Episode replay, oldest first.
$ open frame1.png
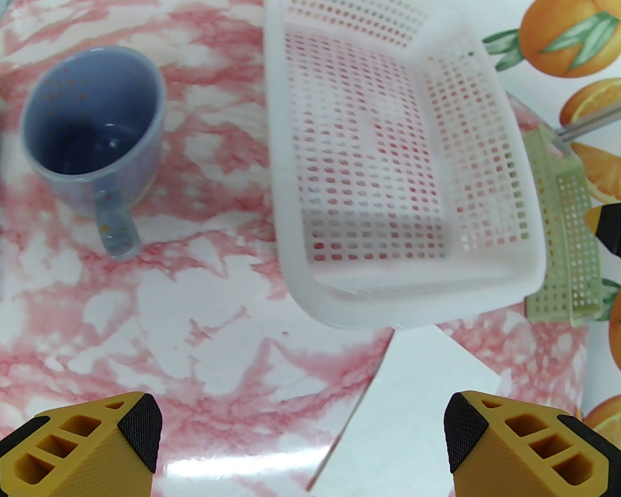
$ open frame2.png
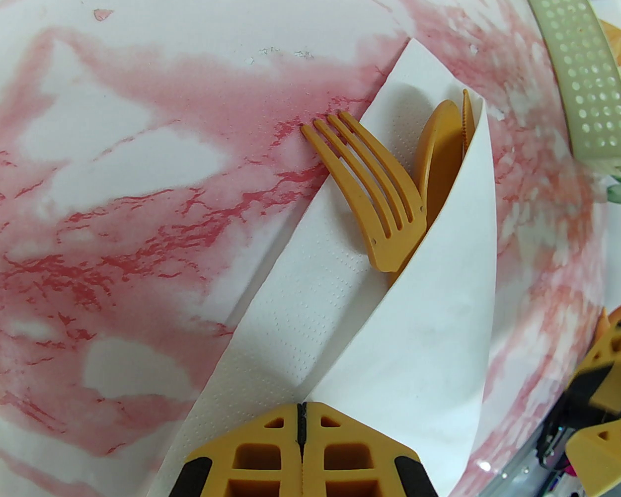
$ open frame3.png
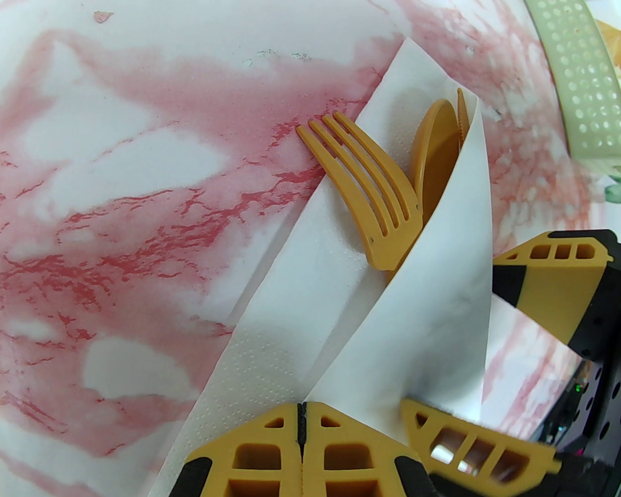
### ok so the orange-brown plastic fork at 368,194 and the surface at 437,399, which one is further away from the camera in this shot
surface at 437,399

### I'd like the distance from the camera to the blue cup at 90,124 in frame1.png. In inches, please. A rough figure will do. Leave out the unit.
8

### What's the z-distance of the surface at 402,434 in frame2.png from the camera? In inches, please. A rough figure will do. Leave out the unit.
4

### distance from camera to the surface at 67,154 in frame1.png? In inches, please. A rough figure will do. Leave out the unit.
8

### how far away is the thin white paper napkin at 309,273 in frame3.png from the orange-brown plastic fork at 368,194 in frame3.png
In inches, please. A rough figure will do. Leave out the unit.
1

